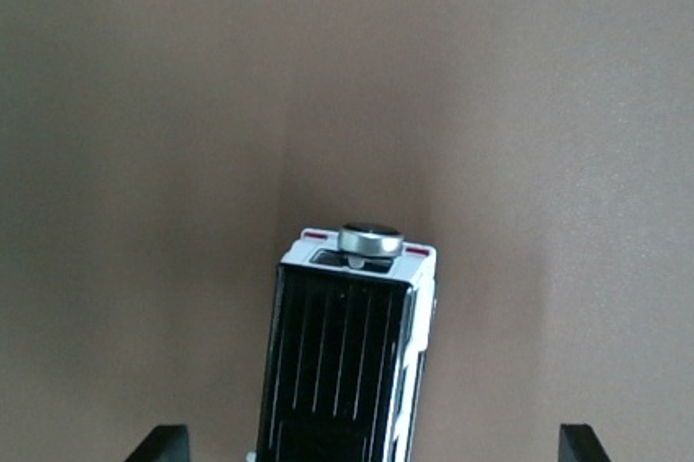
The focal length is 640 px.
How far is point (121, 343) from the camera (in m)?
0.254
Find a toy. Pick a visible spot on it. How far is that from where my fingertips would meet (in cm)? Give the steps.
Where the fingertips would meet: at (375, 437), depth: about 16.4 cm
Toy: at (353, 309), depth: about 19.5 cm
Ahead = object depth - fingertip depth = 19.5 - 16.4 = 3.1 cm
Right of the fingertips: about -0.9 cm
Down from the fingertips: about -2.8 cm
Distance = sqrt(ahead^2 + right^2 + down^2) = sqrt(3.1^2 + (-0.9)^2 + (-2.8)^2) = 4.3 cm
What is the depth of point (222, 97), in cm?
24.4
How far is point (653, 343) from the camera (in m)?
0.236
